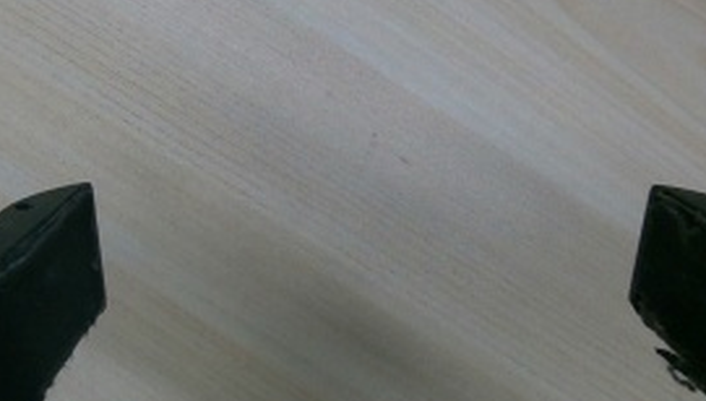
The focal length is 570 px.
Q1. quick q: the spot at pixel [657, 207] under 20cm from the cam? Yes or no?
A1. yes

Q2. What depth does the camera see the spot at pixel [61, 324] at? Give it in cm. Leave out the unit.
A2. 8.0

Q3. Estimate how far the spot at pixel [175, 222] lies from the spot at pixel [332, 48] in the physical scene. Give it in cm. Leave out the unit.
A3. 6.4

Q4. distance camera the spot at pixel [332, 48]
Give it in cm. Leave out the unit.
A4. 15.7

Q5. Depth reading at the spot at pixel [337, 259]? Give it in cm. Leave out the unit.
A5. 14.8

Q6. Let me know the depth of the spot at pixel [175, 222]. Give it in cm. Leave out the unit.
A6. 14.1

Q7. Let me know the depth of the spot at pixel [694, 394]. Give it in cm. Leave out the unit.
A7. 16.1

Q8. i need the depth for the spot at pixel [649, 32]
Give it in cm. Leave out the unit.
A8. 17.8

